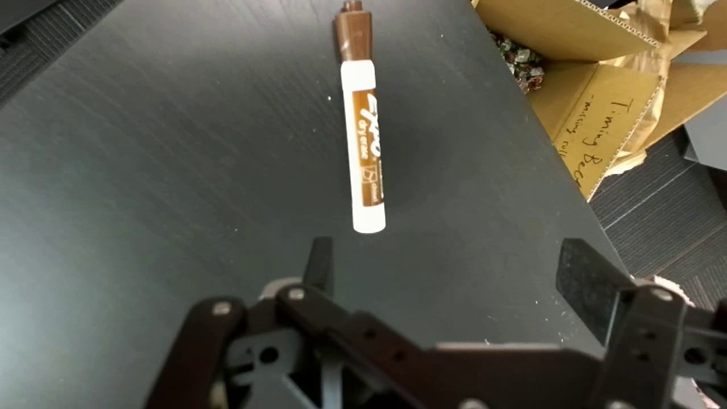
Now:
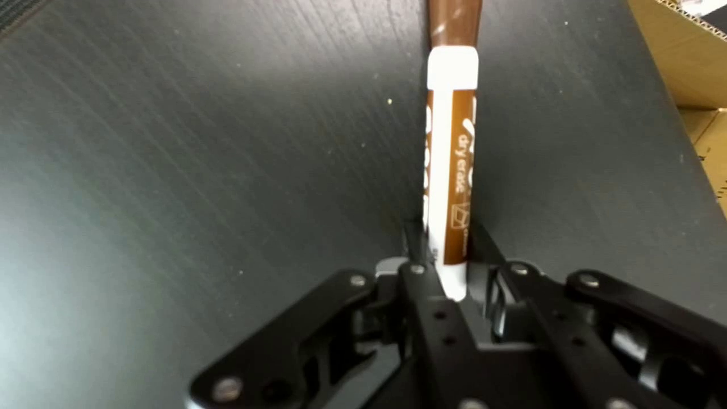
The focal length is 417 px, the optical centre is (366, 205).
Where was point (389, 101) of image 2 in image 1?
[328, 97]
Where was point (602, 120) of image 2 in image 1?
[472, 97]
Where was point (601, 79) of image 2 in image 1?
[468, 70]
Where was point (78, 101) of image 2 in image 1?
[99, 118]
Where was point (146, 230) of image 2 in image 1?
[161, 207]
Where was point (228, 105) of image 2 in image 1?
[213, 111]
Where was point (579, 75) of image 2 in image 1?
[454, 69]
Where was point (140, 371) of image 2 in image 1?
[167, 312]
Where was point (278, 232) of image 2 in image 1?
[259, 198]
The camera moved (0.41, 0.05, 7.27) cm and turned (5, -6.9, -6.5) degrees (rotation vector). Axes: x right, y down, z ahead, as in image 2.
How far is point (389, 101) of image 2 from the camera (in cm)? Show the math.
In image 1: (328, 97)
Lens distortion: small
Corrected for the turn = (328, 97) rotated by (-5, 6.9, 6.5) degrees = (389, 135)
Shift in y = 135 - 101 = 34 px
Pixels from centre = 135 - 205 = -70 px
Depth = (focal length · move down - pixels from centre · move ahead) / shift = (417 · 0.05 - (-70) · 7.27) / 34 = (20.85 - (-508.9)) / 34 = 529.75 / 34 = 15.6 cm
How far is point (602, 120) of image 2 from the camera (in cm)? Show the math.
In image 1: (472, 97)
Lens distortion: small
Corrected for the turn = (472, 97) rotated by (-5, 6.9, 6.5) degrees = (535, 147)
Shift in x = 535 - 602 = -67 px
Pixels from centre = 535 - 366 = 169 px
Depth = (focal length · move right - pixels from centre · move ahead) / shift = (417 · 0.41 - 169 · 7.27) / (-67) = (170.97 - 1228.63) / (-67) = -1057.66 / (-67) = 15.8 cm
